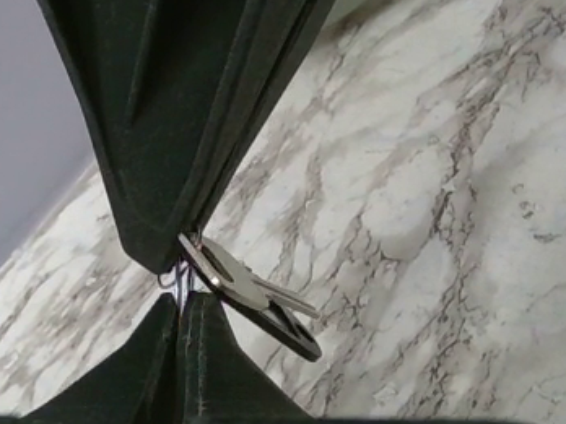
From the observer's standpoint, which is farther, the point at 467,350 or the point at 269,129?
the point at 269,129

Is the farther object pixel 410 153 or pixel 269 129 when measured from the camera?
pixel 269 129

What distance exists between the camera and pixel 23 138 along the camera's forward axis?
620mm

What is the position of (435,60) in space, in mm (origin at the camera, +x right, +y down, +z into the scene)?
(100, -100, 438)

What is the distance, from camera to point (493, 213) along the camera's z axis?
32.0cm

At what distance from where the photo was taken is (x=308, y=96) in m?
0.498

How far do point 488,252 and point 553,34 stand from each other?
161 millimetres

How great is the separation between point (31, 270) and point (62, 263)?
47 millimetres

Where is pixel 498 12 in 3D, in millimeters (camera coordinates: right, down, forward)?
(140, -131, 438)

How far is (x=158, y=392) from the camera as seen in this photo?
3.36 inches

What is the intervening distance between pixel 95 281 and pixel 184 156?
14.31 inches

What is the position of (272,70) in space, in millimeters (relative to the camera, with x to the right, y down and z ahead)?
(-3, -32, 148)

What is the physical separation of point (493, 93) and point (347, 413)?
208 millimetres

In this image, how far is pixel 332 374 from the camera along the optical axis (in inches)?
11.91

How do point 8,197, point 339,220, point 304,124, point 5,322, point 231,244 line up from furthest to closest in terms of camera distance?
1. point 8,197
2. point 5,322
3. point 304,124
4. point 231,244
5. point 339,220

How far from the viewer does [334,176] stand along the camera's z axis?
410 millimetres

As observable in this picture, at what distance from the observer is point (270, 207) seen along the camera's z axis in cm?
42.3

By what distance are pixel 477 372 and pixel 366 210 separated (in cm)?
12.8

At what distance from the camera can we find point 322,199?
0.400 meters

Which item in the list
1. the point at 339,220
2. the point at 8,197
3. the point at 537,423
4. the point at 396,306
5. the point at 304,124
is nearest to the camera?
the point at 537,423

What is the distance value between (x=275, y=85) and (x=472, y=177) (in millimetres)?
217

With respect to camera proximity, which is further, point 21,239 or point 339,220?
point 21,239

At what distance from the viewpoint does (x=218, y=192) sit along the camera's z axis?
0.519 ft
